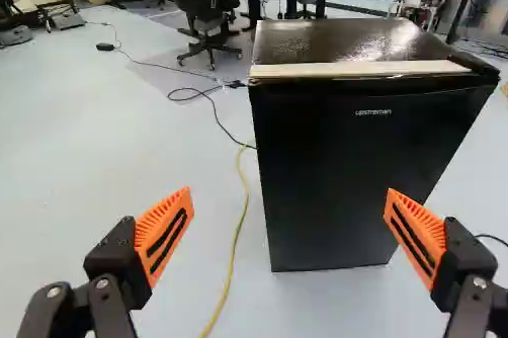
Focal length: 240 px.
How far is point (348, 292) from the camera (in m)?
0.87
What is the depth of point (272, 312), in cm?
82.3
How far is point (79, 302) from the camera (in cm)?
10.2
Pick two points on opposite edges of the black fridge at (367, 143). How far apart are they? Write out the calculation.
Actual size ≈ 44.8 cm
Opposite edges: (257, 146), (462, 141)
Size in pixels = √((462 − 257)² + (146 − 141)²) = 205 px
